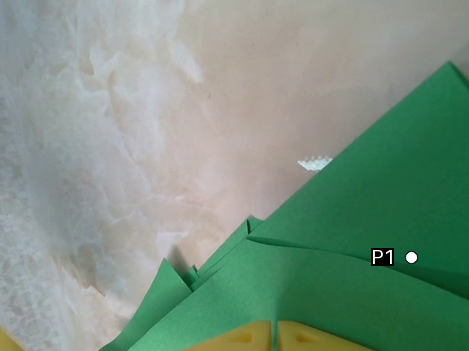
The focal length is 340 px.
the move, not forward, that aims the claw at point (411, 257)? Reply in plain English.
Move 2.6 centimetres to the right and 3.5 centimetres up.
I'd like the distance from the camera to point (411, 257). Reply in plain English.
Its depth is about 6.6 centimetres.
